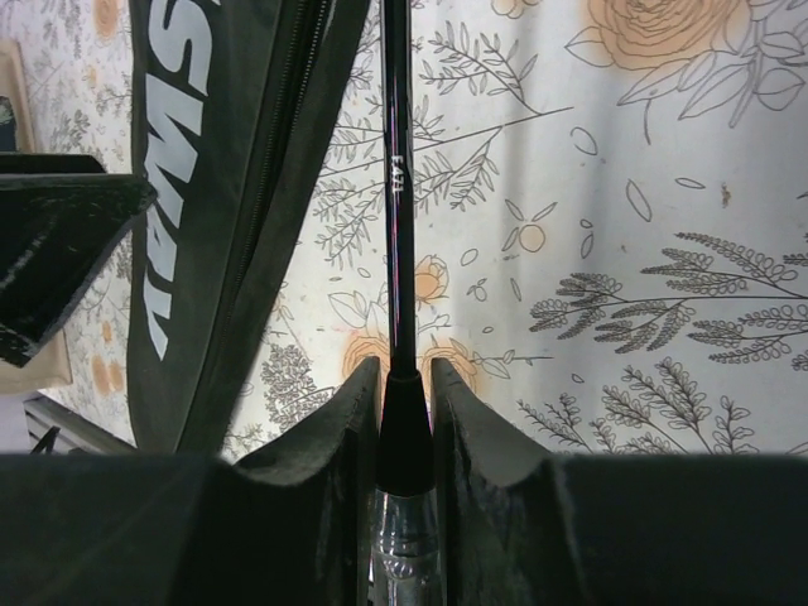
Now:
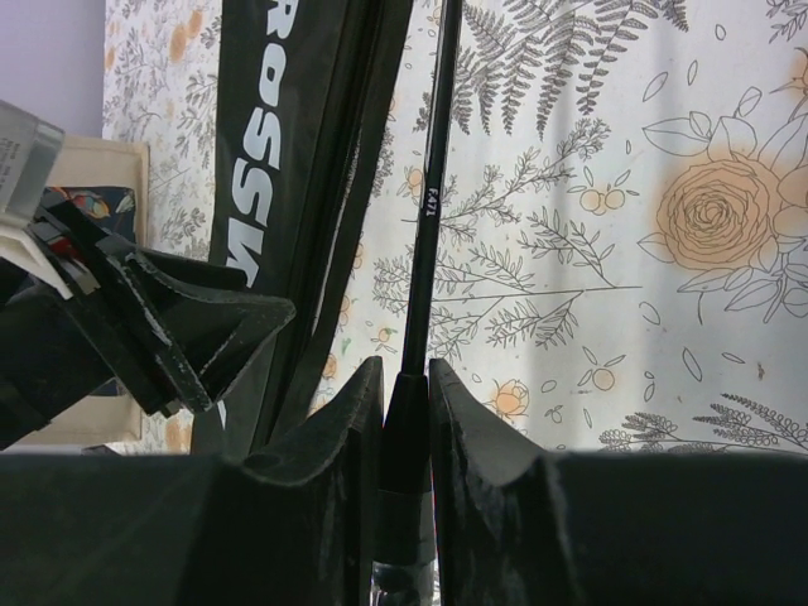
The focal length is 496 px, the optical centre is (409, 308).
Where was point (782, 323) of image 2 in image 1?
[754, 124]
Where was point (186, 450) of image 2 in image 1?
[117, 391]
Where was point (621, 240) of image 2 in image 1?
[545, 47]
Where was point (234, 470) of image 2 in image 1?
on the gripper
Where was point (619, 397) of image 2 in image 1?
[551, 257]
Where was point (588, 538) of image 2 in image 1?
on the gripper
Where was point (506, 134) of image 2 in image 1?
out of view
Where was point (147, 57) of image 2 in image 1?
out of view
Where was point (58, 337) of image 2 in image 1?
out of view
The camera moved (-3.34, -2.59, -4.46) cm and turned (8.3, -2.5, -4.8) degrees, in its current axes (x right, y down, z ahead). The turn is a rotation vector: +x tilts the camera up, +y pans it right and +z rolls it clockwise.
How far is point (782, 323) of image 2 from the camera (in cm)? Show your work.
Match in image 1: (754, 124)
Lens distortion: small
Without the rotation = (754, 124) rotated by (-8.3, 2.5, 4.8) degrees = (784, 227)
Shift in y = 227 - 323 = -96 px
Pixels from centre = 227 - 308 = -81 px
Depth = (focal length × move down - pixels from centre × move ahead) / shift = (496 × (-2.59) - (-81) × (-4.46)) / (-96) = (-1284.64 - 361.26) / (-96) = -1645.9 / (-96) = 17.1 cm
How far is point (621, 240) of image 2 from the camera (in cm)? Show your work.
Match in image 1: (545, 47)
Lens distortion: small
Without the rotation = (545, 47) rotated by (-8.3, 2.5, 4.8) degrees = (577, 142)
Shift in y = 142 - 240 = -98 px
Pixels from centre = 142 - 308 = -166 px
Depth = (focal length × move down - pixels from centre × move ahead) / shift = (496 × (-2.59) - (-166) × (-4.46)) / (-98) = (-1284.64 - 740.36) / (-98) = -2025 / (-98) = 20.7 cm
